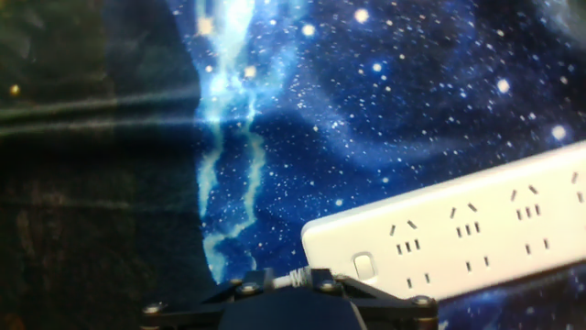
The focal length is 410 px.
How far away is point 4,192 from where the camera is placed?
31.2 cm

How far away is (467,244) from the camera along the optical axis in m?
0.28

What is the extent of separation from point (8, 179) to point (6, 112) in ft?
0.16

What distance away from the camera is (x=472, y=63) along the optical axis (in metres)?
0.30

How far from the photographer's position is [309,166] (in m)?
0.31

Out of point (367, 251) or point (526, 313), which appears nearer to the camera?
point (367, 251)

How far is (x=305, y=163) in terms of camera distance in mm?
306

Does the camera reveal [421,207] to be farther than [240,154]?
No

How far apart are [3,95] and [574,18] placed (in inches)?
16.34

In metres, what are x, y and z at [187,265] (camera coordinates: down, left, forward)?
(0.080, 0.083, 0.317)

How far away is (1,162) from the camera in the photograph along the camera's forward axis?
306mm

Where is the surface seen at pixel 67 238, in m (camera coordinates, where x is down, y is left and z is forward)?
(0.059, 0.174, 0.316)

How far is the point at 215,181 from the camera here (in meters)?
0.31

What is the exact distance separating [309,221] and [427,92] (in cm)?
12.6

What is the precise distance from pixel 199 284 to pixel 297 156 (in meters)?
0.12

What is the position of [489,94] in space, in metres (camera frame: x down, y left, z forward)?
(-0.048, -0.139, 0.300)

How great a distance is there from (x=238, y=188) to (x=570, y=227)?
0.762ft

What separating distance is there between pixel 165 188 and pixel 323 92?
138mm

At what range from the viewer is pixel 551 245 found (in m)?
0.28

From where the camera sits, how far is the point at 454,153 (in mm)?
304

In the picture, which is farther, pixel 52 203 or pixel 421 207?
pixel 52 203
